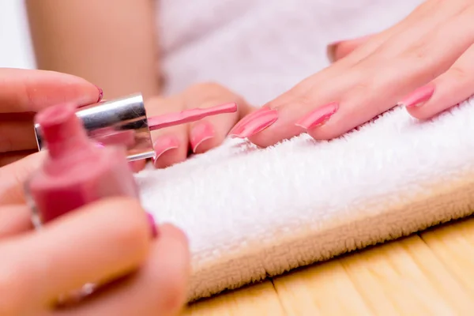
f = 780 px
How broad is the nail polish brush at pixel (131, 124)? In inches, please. Something like 0.7 in.
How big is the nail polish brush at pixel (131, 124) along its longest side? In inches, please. It measures roughly 2.4 in.
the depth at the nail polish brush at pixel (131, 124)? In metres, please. Depth: 0.232 m.
